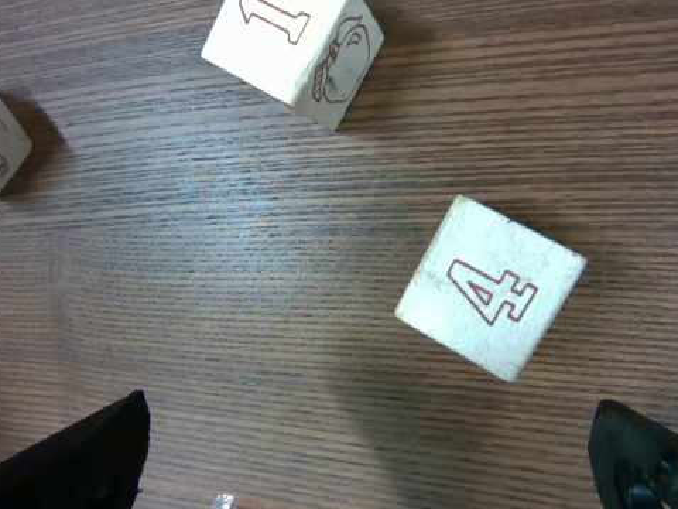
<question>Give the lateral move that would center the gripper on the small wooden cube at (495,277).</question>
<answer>Right: 26 millimeters</answer>
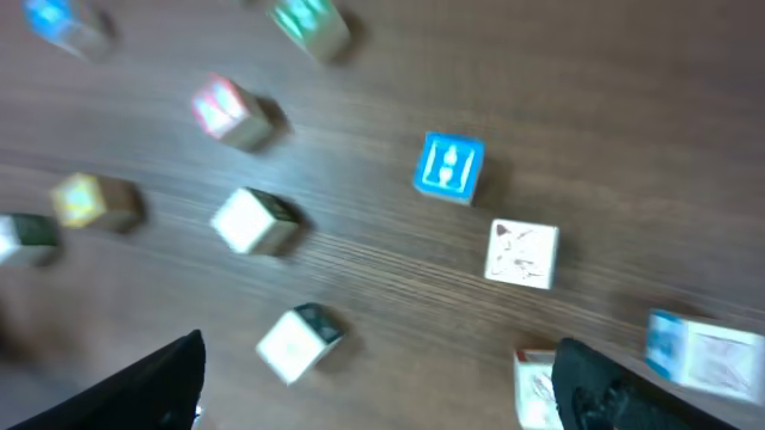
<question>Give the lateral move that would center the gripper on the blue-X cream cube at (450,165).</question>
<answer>Right: 36 millimeters</answer>
